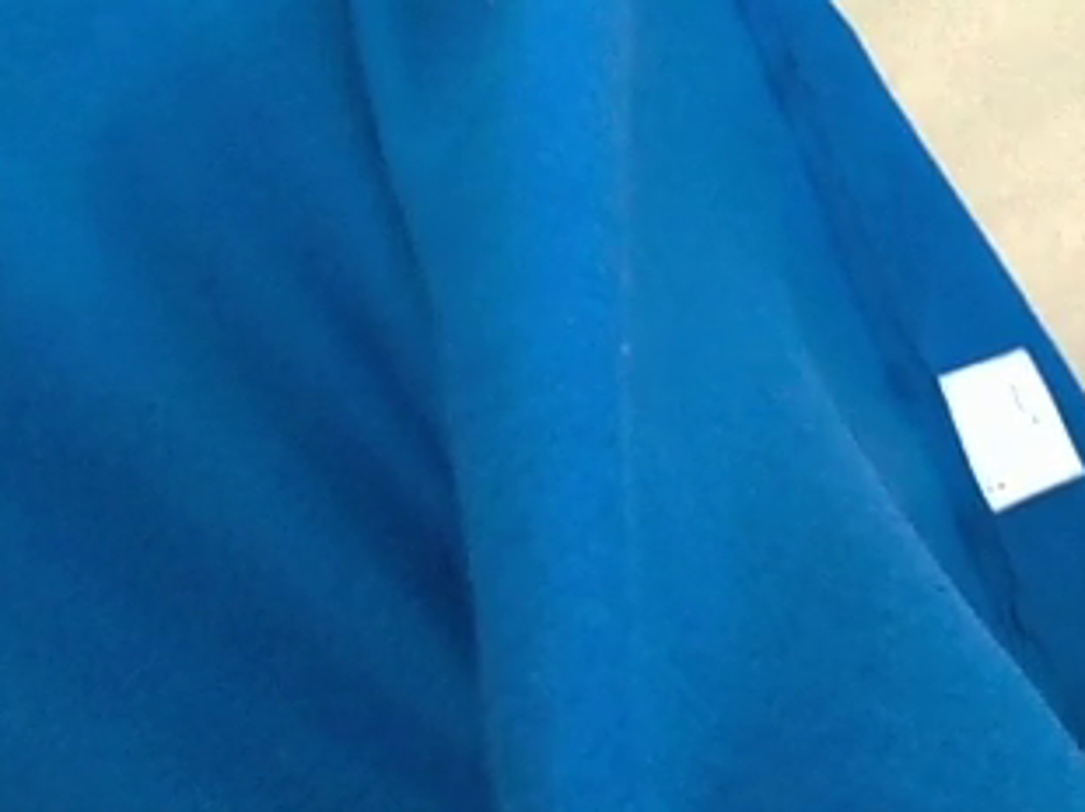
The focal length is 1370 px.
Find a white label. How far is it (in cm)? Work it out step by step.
Position in the image: (1020, 432)
Edge pixels: (981, 361), (1039, 496)
Size in the image = sqrt((1039 - 981)^2 + (496 - 361)^2) = 147 px
Actual size: about 3.4 cm
Distance = focal length * actual size / size in the image = 1370 * 3.4 / 147 = 31.7 cm
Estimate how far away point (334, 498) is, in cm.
25.5
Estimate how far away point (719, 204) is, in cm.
29.5
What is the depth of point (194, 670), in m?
0.242
